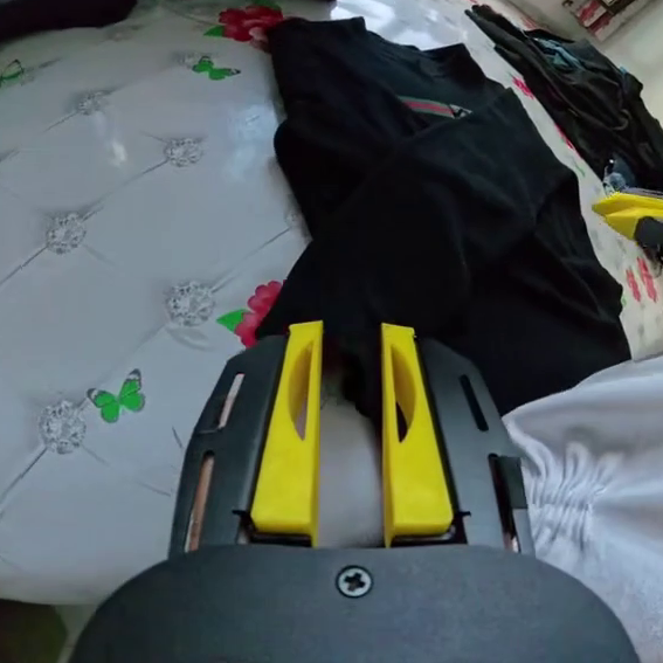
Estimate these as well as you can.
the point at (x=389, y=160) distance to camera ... 13.4 in
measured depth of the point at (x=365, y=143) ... 13.2 in
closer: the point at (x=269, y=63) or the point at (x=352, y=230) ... the point at (x=352, y=230)
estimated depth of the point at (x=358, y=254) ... 12.4 in
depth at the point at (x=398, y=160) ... 13.5 in
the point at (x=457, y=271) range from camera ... 13.2 in
